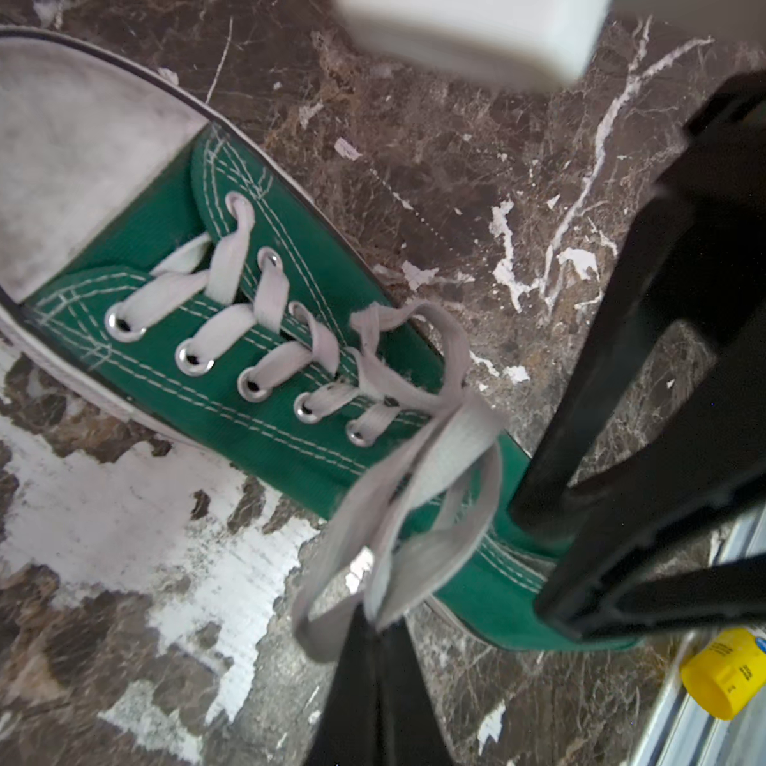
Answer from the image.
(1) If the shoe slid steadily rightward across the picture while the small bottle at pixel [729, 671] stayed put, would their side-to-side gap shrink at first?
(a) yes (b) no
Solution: a
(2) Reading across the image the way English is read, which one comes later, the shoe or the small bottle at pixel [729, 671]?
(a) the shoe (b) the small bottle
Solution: b
